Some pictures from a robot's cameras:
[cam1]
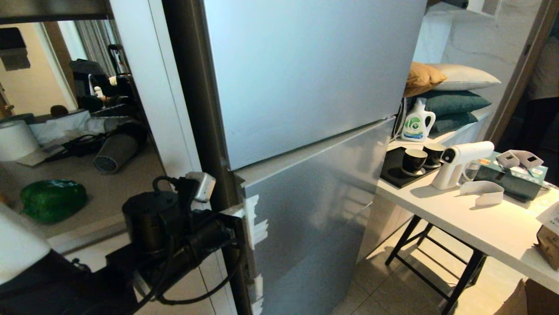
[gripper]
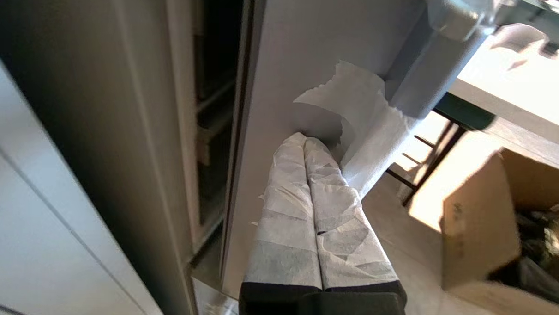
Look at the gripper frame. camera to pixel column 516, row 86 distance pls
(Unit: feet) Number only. 1.8
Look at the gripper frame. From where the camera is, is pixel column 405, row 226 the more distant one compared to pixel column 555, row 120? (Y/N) Y
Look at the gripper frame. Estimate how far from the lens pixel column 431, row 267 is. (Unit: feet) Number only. 4.3
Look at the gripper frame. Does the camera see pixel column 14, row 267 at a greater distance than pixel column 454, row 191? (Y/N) N
